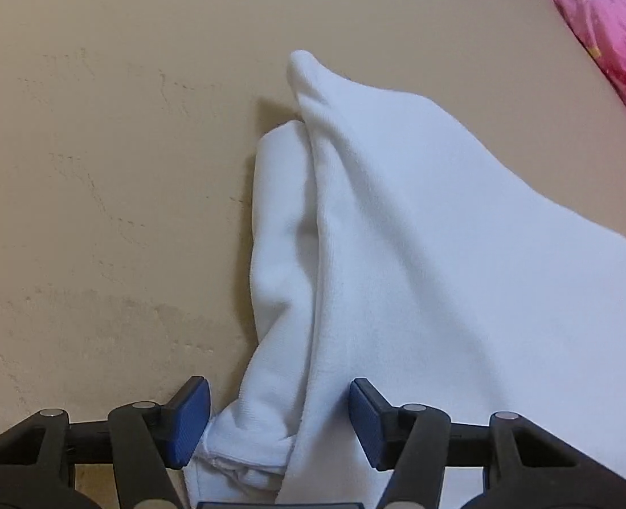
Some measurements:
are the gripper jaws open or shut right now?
open
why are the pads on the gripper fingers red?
They aren't red, the pads on the gripper fingers are blue.
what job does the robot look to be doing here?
folding or handling cloth
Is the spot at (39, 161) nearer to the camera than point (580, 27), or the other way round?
spot at (39, 161)
